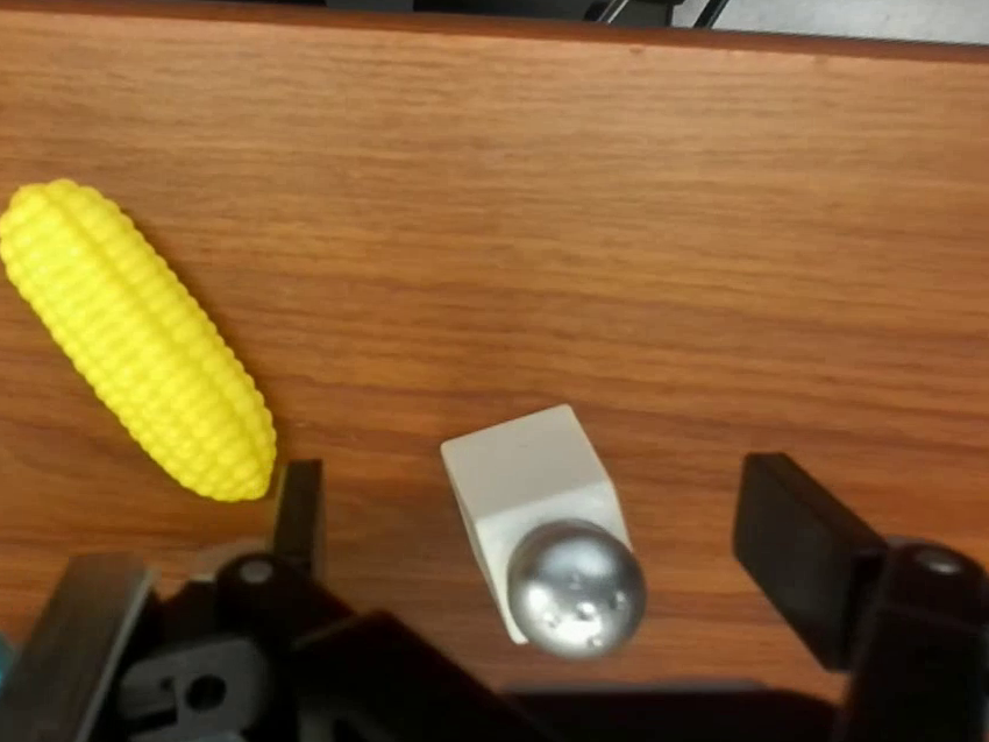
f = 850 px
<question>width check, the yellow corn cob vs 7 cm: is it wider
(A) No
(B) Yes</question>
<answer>(A)</answer>
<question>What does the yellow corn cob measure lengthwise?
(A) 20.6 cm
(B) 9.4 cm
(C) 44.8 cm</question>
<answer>(B)</answer>
